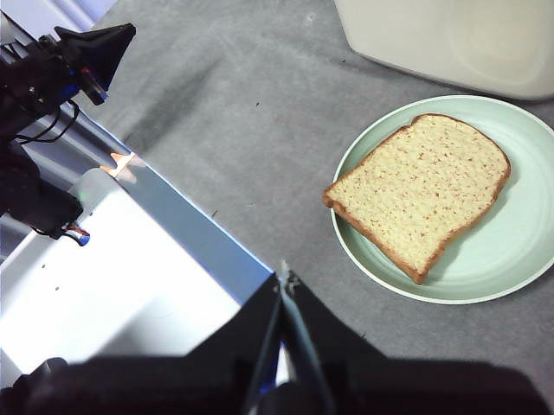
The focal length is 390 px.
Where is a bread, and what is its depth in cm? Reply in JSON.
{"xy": [426, 185], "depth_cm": 34.2}
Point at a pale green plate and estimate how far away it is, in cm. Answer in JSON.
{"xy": [506, 251], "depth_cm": 31.8}
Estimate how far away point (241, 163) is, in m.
0.47
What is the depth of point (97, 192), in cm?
53.9
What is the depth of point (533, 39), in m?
0.29
